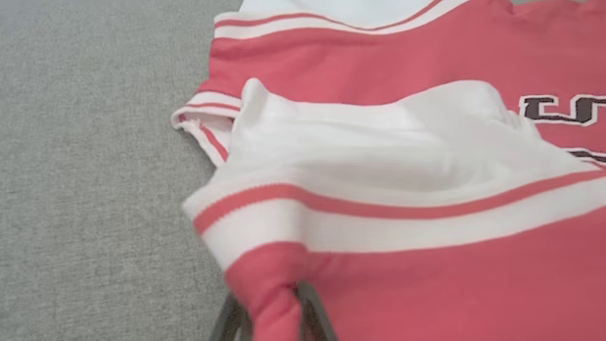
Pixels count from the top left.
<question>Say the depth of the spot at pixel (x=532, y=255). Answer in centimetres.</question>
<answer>14.0 cm</answer>
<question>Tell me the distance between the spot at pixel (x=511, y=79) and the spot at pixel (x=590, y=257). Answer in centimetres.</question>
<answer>12.1 cm</answer>
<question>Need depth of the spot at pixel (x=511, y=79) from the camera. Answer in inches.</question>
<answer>9.5 in</answer>
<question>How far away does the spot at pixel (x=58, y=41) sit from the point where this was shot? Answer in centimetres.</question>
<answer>27.9 cm</answer>
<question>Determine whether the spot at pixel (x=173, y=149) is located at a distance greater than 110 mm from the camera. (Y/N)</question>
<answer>Y</answer>
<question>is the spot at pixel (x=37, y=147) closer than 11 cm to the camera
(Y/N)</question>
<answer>N</answer>
